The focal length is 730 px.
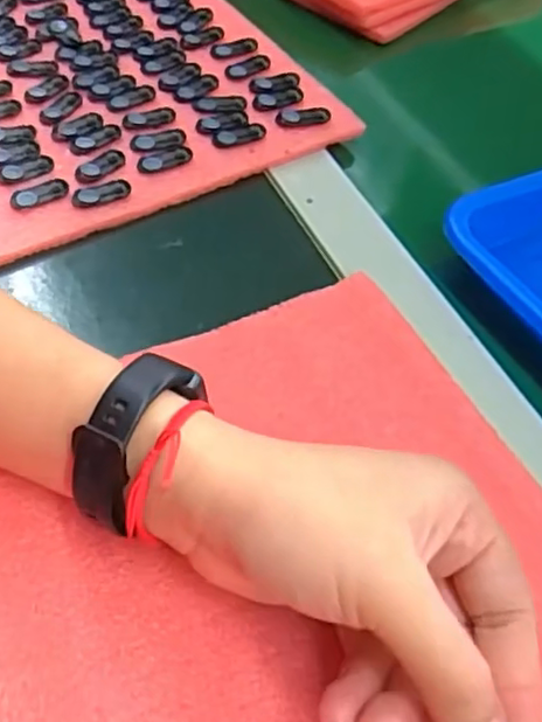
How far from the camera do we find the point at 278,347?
1.097 ft

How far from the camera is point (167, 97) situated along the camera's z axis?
0.429m

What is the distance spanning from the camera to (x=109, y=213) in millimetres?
367

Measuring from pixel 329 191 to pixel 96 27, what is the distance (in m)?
0.200

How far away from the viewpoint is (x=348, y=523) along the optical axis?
0.214 meters

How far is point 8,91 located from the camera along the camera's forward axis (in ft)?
1.338

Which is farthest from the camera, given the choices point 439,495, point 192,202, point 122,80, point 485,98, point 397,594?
point 485,98

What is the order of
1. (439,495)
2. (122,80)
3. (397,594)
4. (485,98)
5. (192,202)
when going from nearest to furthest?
(397,594)
(439,495)
(192,202)
(122,80)
(485,98)

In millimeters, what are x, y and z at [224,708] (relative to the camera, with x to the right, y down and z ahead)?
(-17, 112, 244)

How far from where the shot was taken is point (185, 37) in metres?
0.466

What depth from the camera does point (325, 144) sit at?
0.428 m

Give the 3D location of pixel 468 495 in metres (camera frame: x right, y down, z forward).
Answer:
(0.057, 0.040, 0.237)

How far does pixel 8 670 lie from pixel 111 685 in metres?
0.034

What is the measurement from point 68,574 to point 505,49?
66.6cm

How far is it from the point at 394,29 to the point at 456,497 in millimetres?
405

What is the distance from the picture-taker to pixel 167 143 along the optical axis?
15.77 inches

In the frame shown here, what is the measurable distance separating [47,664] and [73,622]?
1.6 cm

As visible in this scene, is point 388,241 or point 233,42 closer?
point 388,241

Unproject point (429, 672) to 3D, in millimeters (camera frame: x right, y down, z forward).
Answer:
(39, 81, 208)

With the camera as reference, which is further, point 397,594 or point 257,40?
point 257,40

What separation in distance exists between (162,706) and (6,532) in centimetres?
8.1

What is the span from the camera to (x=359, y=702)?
22.3cm
